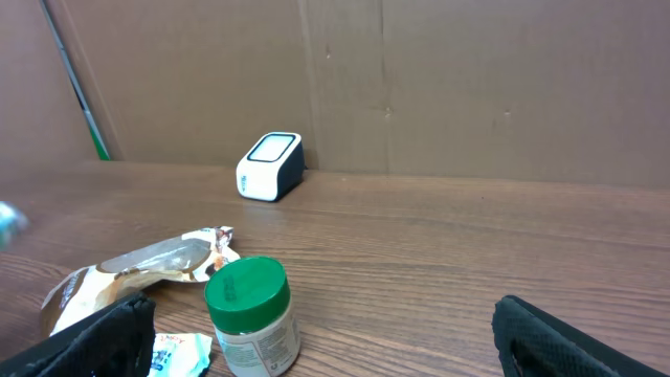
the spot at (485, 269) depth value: 0.38 m.
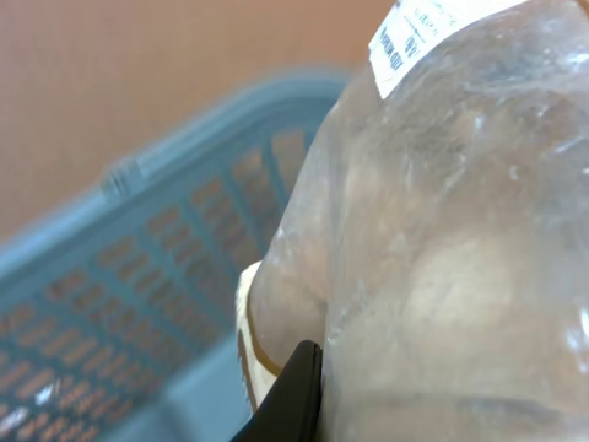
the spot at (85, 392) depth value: 0.35 m.
